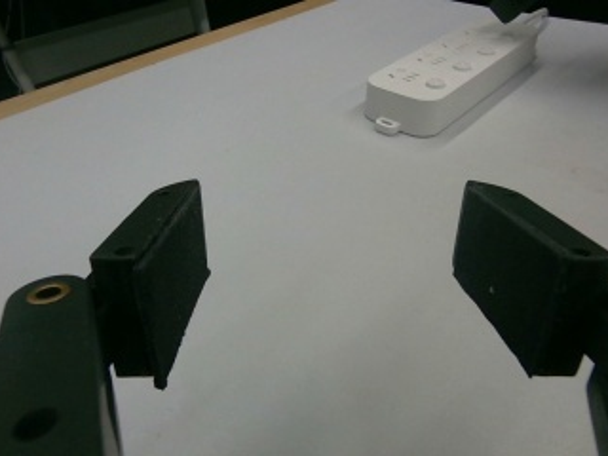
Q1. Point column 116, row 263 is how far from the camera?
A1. Around 73 millimetres.

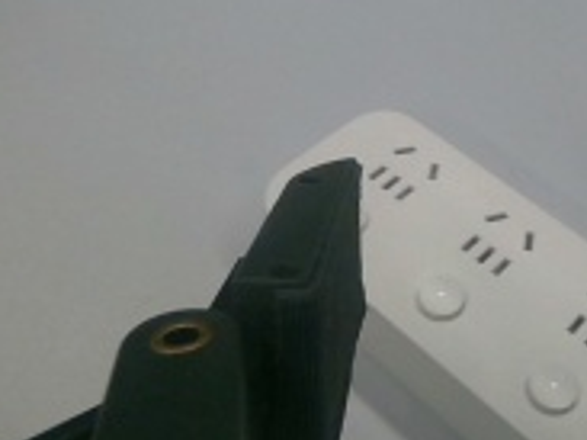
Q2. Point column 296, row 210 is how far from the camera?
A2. Around 90 millimetres.

